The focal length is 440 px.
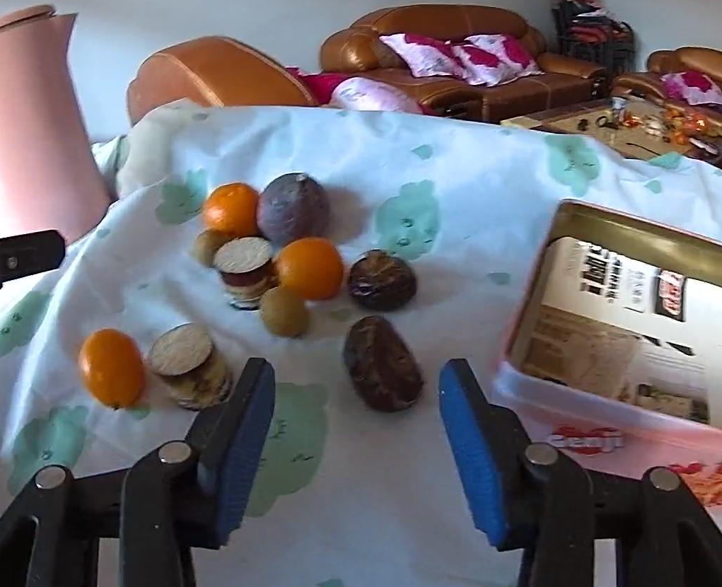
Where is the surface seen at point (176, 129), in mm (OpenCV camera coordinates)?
(-169, -148, 350)

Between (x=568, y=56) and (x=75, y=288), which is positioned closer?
(x=75, y=288)

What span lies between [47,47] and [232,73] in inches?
37.87

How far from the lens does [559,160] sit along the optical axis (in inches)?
10.60

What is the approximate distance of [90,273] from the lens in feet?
0.829

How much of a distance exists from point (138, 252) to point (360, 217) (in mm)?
164

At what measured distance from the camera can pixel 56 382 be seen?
19.4 centimetres

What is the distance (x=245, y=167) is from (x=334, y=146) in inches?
3.00

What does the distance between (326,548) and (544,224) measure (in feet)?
0.769

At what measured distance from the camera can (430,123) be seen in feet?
1.017

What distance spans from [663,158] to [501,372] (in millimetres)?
282

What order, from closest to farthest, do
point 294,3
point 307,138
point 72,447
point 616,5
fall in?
point 72,447
point 307,138
point 294,3
point 616,5

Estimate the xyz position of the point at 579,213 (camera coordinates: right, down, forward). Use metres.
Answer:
(0.134, -0.047, 0.240)

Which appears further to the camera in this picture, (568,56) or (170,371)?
(568,56)

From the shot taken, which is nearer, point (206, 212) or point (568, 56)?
point (206, 212)

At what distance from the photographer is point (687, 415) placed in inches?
6.39

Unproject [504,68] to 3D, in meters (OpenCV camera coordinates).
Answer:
(0.929, -1.415, 2.399)

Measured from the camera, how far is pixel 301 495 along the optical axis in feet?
0.510

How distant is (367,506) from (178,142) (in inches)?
13.12

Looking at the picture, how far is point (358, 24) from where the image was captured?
2373 millimetres

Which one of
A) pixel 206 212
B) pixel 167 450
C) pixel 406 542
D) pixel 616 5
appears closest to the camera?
pixel 167 450

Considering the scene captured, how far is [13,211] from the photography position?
11.28 inches

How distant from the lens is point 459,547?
137mm
